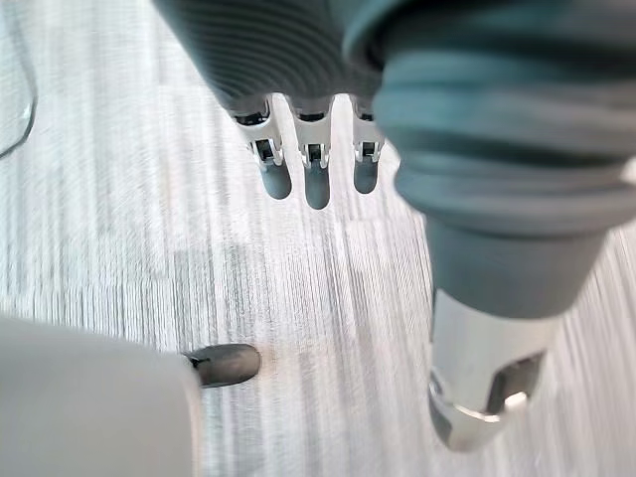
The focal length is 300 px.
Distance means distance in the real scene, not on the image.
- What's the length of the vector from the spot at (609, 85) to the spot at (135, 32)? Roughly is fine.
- 76 centimeters
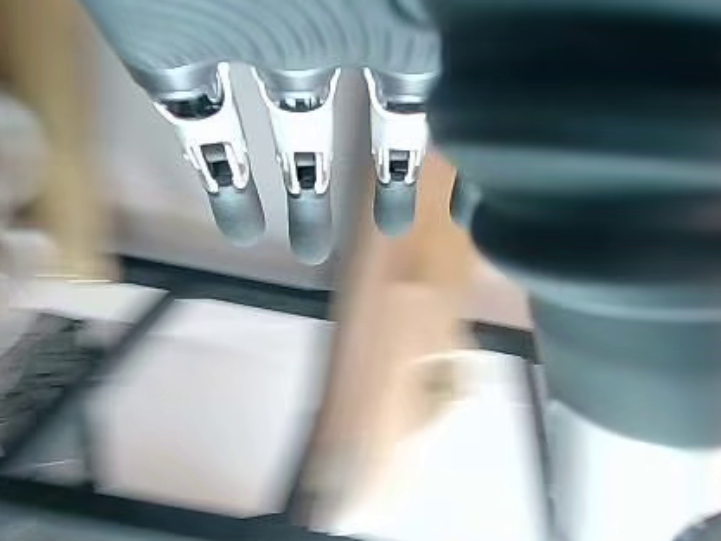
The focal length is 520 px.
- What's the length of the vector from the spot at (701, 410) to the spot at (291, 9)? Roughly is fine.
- 7 centimeters
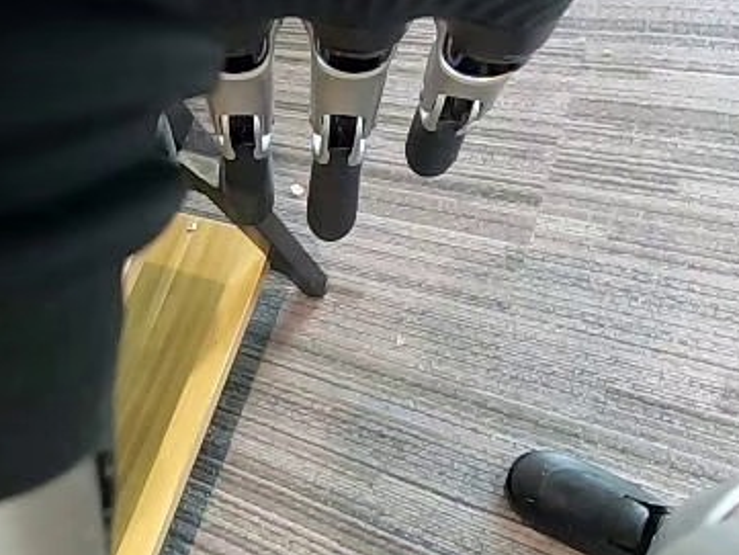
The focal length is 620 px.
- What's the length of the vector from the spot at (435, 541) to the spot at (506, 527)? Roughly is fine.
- 6 centimeters
